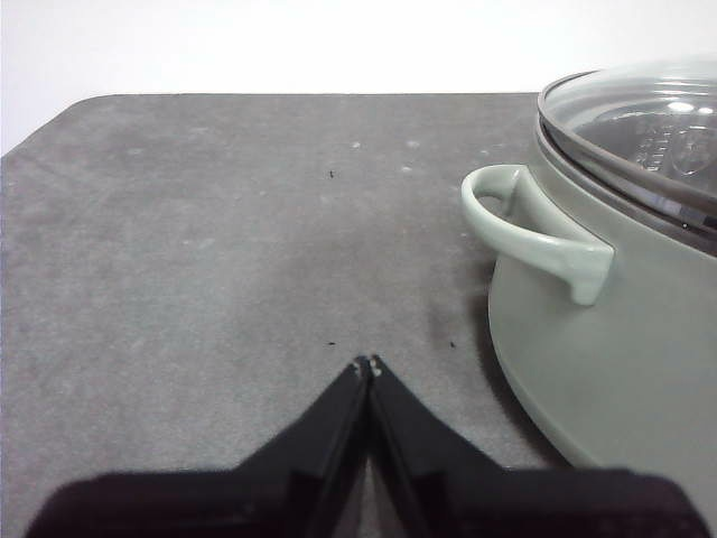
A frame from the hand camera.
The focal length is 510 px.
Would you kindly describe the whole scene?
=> A mottled grey surface with a few small dark specks stretches back to a plain white background. On the right is part of a rounded, pale green-grey container with a side handle and a see-through lid. The dark tips of a gripper meet near the bottom of the view.
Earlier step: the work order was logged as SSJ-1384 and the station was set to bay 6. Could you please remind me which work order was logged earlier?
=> The work order logged earlier was SSJ-1384.
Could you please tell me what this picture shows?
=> It shows a gripper's dark fingers over a grey surface, with part of a lidded pot-like container on the right.
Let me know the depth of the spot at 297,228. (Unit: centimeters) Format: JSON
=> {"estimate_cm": 41.6}
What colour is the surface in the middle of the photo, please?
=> Mottled dark grey
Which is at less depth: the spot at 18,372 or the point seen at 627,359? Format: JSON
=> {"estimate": "point seen at 627,359"}
